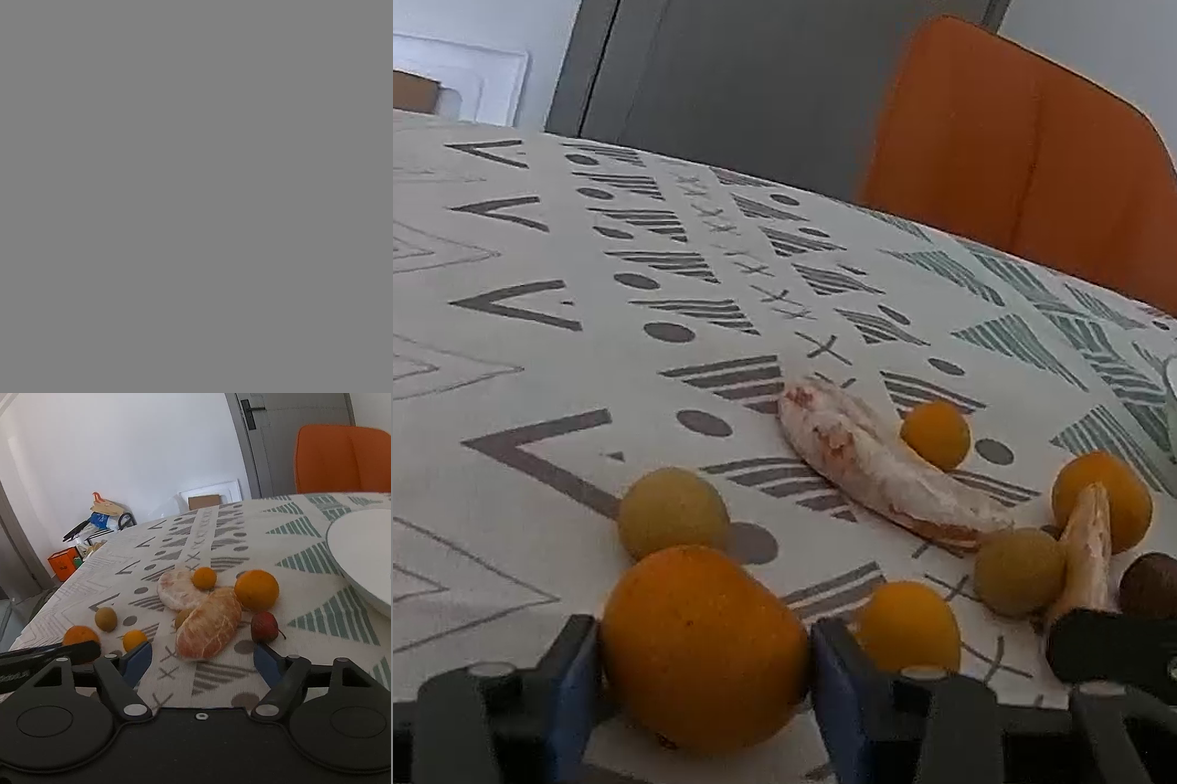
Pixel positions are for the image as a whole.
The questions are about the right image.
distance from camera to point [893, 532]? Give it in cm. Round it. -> About 24 cm.
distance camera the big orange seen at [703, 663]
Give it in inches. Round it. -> About 5 in.
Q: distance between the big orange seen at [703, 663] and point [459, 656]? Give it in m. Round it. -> About 0.05 m.
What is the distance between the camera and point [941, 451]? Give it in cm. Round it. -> About 27 cm.
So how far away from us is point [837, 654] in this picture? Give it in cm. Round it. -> About 12 cm.
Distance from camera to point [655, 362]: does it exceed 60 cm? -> No.
